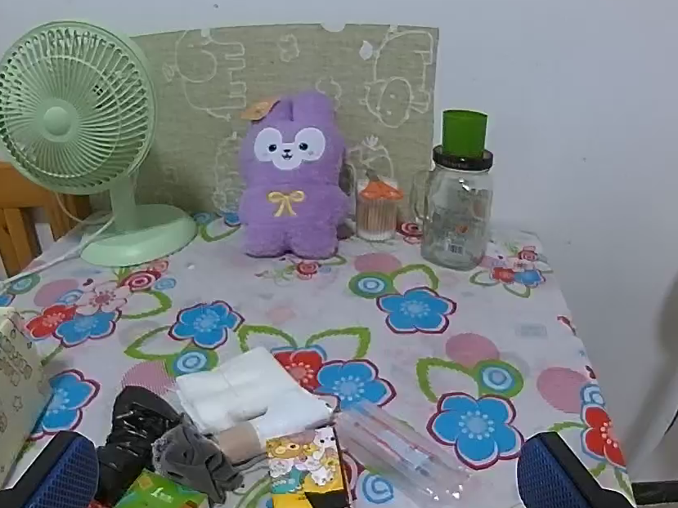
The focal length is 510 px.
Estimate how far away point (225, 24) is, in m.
0.62
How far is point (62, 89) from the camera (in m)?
0.47
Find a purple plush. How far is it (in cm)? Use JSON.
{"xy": [288, 179], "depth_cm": 60.2}
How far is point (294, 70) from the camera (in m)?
0.64
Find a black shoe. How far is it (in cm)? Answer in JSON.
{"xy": [132, 436], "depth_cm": 34.5}
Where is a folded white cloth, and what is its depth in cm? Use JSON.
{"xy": [243, 391], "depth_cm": 38.7}
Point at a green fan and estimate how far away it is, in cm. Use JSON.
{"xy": [67, 126], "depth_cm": 48.6}
